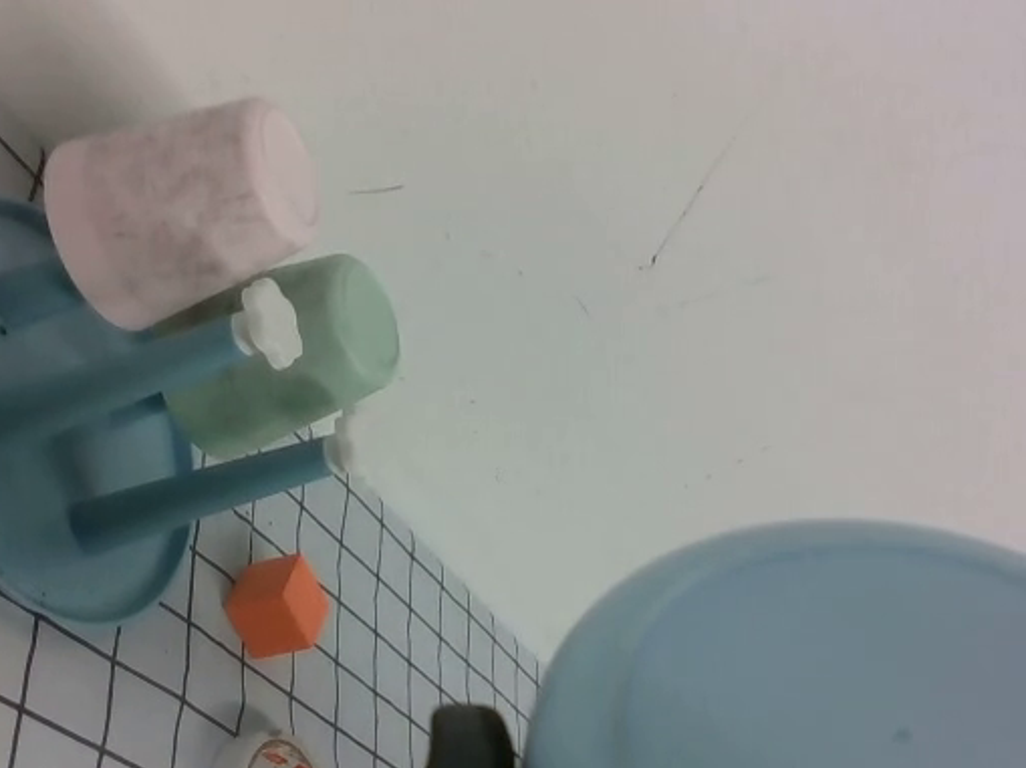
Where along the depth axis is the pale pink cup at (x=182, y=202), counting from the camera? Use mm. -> About 456 mm.
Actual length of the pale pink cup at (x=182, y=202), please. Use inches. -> About 4.1 in.
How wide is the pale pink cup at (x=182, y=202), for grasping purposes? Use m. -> About 0.067 m.
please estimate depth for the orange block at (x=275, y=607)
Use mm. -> About 618 mm.
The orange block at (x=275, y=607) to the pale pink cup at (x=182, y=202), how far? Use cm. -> About 23.2 cm.
